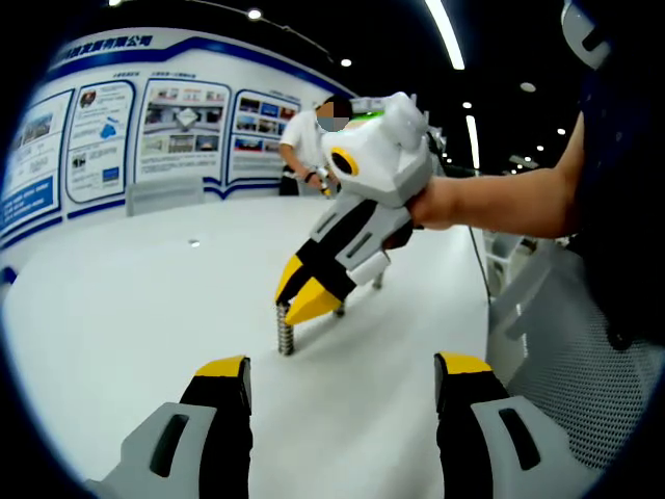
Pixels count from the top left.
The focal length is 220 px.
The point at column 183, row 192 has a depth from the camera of 848 millimeters.
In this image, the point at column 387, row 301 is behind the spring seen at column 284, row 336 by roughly 126 millimeters.
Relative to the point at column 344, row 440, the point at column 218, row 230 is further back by 437 millimeters.
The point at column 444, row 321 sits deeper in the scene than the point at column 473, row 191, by 82 millimeters.
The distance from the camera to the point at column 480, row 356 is 210 millimeters.
